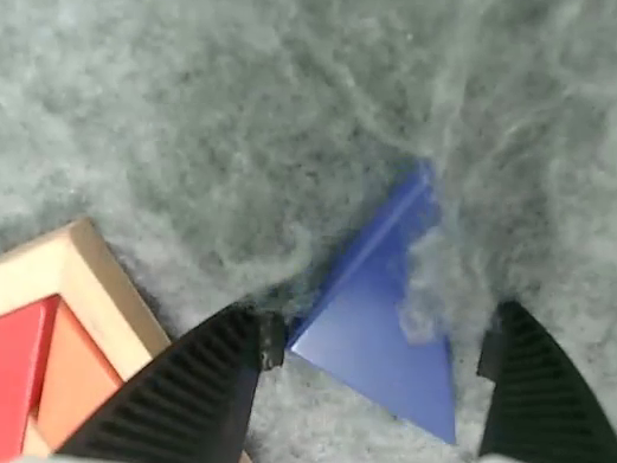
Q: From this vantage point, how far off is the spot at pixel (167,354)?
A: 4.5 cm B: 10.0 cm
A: B
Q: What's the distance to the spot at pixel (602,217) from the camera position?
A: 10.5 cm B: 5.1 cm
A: A
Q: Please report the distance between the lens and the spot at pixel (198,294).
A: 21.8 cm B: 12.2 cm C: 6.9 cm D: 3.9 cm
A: B
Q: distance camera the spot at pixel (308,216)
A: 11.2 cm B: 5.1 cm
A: A
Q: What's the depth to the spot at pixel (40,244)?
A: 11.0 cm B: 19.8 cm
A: A
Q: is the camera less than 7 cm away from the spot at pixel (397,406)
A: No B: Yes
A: A
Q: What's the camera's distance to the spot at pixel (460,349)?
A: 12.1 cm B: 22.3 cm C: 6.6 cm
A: A
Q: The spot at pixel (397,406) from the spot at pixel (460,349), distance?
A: 1.9 cm
